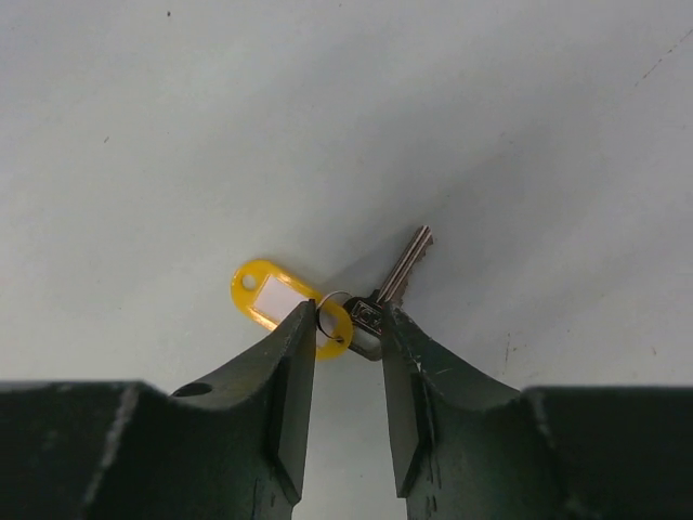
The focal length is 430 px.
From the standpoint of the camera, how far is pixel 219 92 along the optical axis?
0.150 m

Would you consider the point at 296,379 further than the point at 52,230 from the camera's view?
No

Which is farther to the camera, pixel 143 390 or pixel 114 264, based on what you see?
pixel 114 264

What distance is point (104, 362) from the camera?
15.9 cm

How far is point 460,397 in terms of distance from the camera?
7.0 centimetres

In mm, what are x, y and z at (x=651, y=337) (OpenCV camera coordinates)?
(112, 28, 157)

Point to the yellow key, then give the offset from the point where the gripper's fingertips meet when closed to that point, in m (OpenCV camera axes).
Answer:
[284, 300], offset (-0.023, -0.003, 0.002)

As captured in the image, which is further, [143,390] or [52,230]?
[52,230]

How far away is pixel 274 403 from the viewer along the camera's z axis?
7.3cm

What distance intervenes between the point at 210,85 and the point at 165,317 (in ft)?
0.283

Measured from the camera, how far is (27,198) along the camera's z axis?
0.505 feet

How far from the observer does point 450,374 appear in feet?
0.275

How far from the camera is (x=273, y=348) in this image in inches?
3.92

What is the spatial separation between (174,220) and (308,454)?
10.1cm

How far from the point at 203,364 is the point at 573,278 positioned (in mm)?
141

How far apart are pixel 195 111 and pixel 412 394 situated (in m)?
0.127

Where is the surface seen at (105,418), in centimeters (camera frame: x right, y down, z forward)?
(-1.9, 1.2, 3.3)

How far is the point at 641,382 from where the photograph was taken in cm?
15.8
